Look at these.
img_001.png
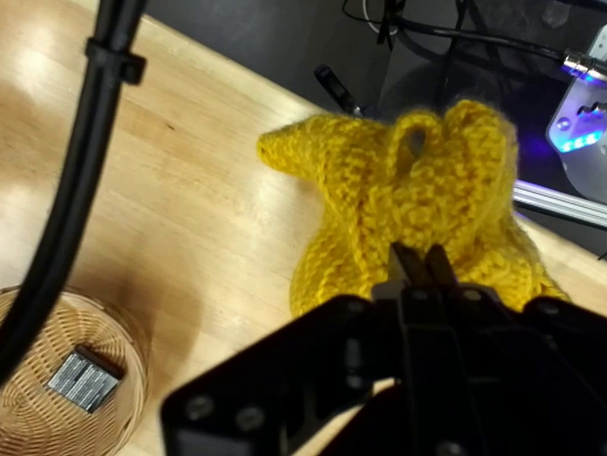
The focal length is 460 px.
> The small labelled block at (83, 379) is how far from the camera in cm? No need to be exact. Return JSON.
{"answer_cm": 40}
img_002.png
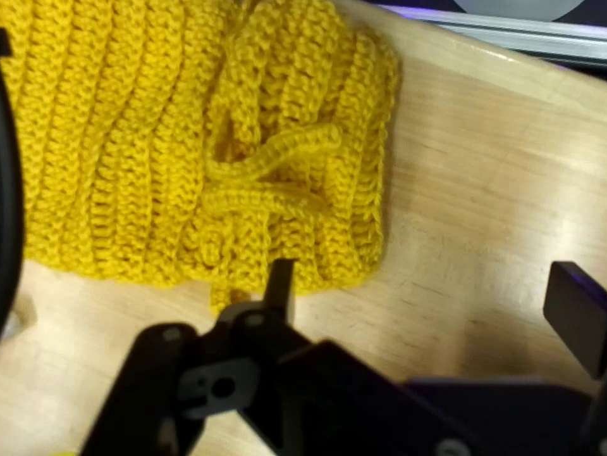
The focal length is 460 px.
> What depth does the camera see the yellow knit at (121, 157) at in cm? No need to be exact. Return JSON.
{"answer_cm": 25}
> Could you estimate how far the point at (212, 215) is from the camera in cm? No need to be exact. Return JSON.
{"answer_cm": 24}
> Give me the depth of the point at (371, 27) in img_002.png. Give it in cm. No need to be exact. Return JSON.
{"answer_cm": 25}
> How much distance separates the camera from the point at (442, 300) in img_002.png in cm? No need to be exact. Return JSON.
{"answer_cm": 25}
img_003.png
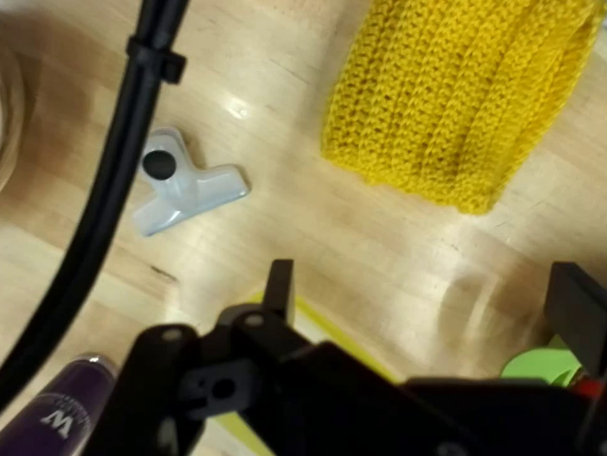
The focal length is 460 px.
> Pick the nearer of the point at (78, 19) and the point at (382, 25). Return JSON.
{"answer": "point at (382, 25)"}
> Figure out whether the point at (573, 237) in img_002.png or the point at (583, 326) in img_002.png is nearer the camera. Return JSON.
{"answer": "point at (583, 326) in img_002.png"}
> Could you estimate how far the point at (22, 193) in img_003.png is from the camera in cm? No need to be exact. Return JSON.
{"answer_cm": 37}
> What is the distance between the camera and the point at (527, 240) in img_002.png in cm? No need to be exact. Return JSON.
{"answer_cm": 24}
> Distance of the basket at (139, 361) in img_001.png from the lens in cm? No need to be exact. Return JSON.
{"answer_cm": 35}
